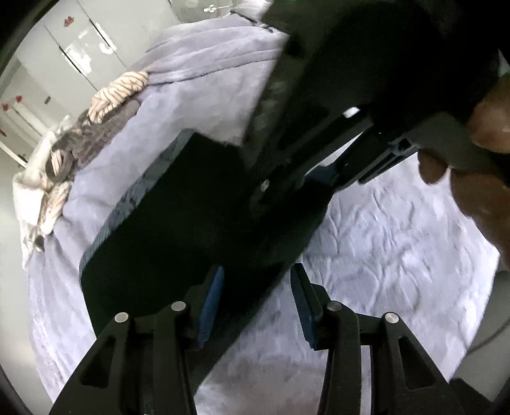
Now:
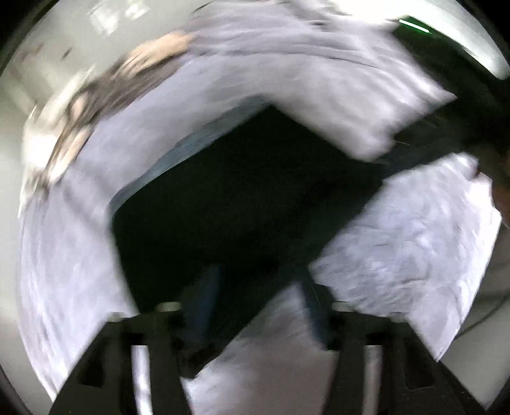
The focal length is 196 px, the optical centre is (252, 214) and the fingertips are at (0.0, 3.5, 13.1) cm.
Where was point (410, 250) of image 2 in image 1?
[393, 276]
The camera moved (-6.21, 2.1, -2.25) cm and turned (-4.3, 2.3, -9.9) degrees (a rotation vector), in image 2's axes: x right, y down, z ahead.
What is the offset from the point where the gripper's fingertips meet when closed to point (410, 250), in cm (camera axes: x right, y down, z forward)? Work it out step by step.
Same point in image 1: (393, 276)
Lens distortion: too large to triangulate
Estimated depth ~ 15.5 cm
Right of the camera ~ 16.8 cm
Down from the camera ~ 3.8 cm
Offset = (right, down, depth) - fingertips = (16.8, 3.8, 15.5) - (0.0, 3.5, 13.1) = (16.8, 0.3, 2.4) cm
Between the fingers? no
